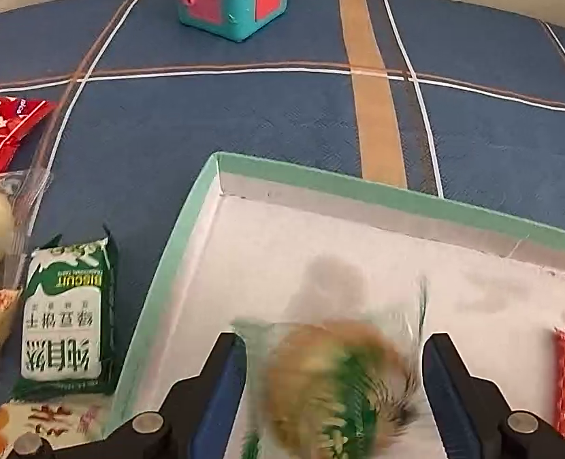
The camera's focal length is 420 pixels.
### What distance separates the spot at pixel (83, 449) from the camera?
It's roughly 7 cm from the lens.

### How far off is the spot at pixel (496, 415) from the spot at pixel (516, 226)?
About 14 cm, straight-line.

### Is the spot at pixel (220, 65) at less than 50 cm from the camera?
Yes

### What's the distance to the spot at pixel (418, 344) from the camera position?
About 18 cm.

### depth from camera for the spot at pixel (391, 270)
Approximately 20 cm.

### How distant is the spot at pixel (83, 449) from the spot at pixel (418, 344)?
roughly 15 cm

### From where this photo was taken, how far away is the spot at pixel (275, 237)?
I'd estimate 21 cm.

